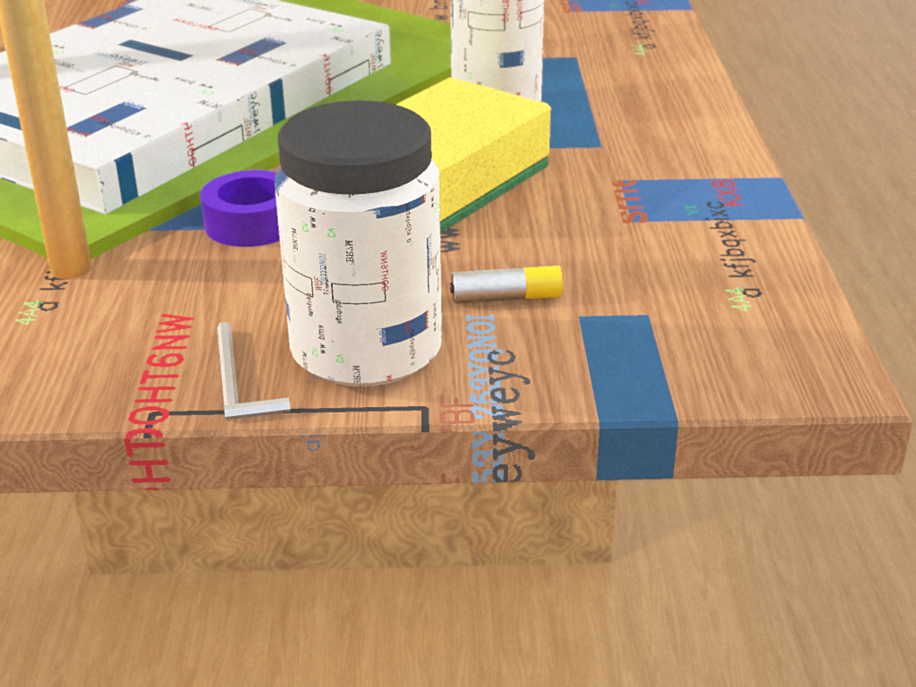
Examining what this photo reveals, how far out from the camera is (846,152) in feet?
8.255

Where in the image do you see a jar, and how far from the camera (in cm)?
[360, 241], 50.5 cm

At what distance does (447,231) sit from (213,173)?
0.450 ft

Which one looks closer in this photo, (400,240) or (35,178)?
(400,240)

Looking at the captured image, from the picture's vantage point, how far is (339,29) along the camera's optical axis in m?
0.819

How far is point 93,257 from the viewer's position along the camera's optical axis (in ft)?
2.112

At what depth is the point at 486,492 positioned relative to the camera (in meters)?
1.492

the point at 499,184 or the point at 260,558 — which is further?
the point at 260,558

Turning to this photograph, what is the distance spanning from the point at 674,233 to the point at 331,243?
0.221m

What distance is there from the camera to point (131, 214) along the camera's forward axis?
666mm

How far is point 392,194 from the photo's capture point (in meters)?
0.503

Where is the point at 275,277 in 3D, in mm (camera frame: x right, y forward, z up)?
(-87, 626, 31)

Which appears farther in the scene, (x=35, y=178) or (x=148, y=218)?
(x=148, y=218)

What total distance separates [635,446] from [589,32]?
45.6 centimetres

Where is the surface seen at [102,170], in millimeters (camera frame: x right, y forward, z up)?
(-177, 655, 86)

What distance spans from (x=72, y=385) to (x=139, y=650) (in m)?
0.964

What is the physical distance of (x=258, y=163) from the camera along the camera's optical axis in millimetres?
717

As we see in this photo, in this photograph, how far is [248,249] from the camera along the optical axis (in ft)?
2.134
